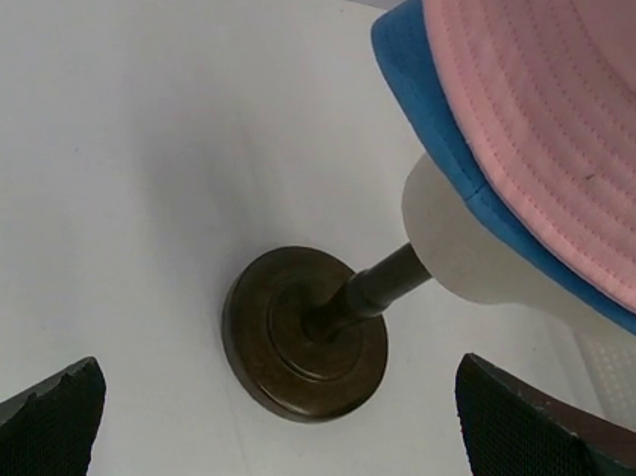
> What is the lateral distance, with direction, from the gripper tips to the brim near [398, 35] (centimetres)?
Approximately 4.9 centimetres to the right.
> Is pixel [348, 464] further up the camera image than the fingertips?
No.
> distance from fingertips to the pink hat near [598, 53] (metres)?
I'd put it at 0.147 metres.
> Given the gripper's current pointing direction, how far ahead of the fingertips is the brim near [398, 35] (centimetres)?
15.3 centimetres from the fingertips.
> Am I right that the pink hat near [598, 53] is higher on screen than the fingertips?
Yes.
